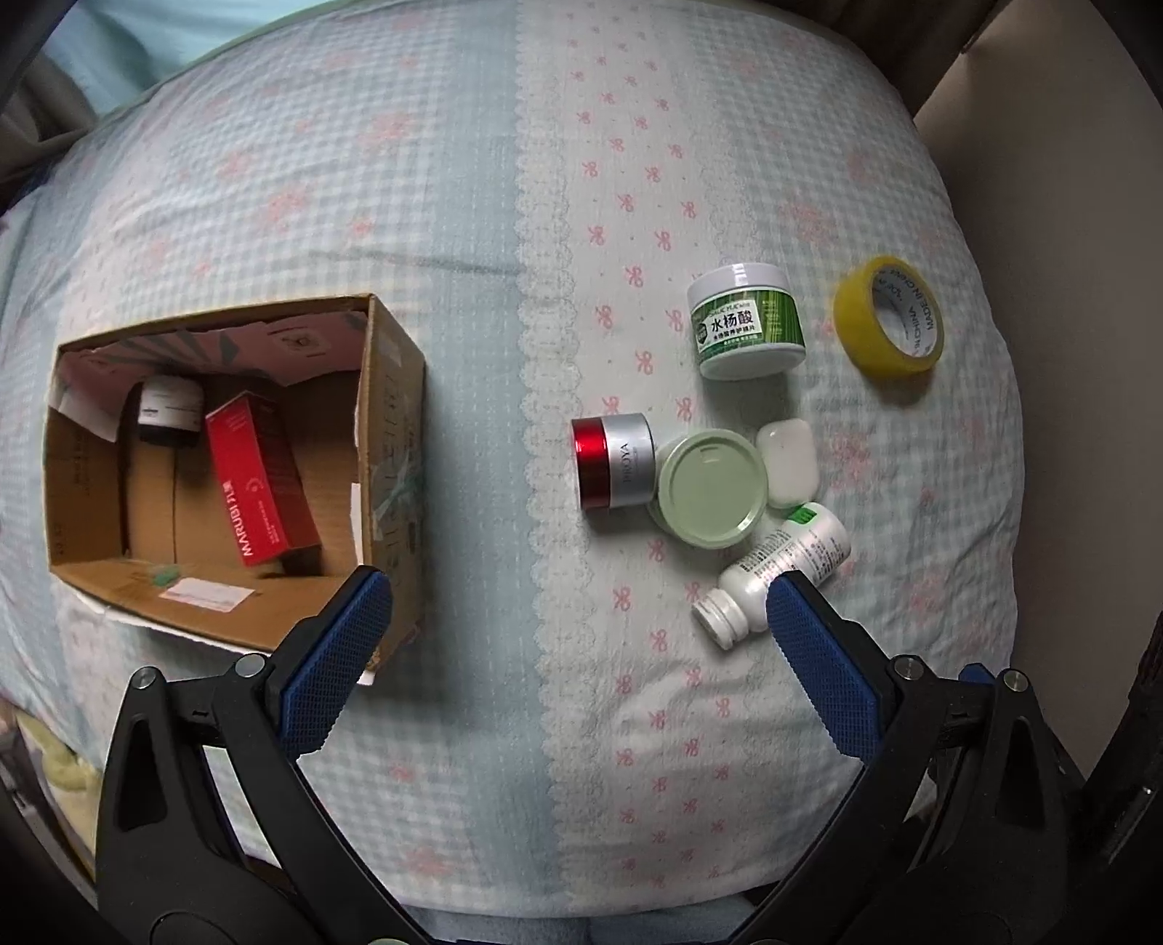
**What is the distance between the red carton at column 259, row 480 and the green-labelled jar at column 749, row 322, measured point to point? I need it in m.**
approximately 0.299 meters

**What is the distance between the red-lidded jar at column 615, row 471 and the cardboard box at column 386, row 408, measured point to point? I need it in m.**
approximately 0.119 meters

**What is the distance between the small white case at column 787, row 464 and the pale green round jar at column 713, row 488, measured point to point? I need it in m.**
approximately 0.066 meters

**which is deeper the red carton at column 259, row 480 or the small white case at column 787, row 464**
the small white case

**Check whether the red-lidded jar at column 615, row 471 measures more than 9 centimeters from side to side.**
no

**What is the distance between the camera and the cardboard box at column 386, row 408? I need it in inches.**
approximately 7.7 inches

